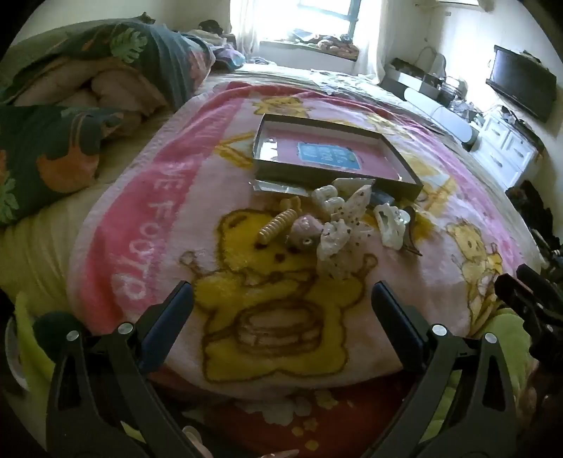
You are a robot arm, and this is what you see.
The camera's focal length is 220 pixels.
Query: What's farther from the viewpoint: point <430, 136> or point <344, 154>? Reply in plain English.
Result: Comparing point <344, 154> and point <430, 136>, the more distant object is point <430, 136>.
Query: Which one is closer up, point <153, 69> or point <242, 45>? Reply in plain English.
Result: Between point <153, 69> and point <242, 45>, the lens is nearest to point <153, 69>.
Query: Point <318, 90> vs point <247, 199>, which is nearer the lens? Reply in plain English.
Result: In the comparison between point <318, 90> and point <247, 199>, the closer to the camera is point <247, 199>.
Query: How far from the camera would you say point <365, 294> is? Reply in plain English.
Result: The distance from the camera to point <365, 294> is 21.7 centimeters.
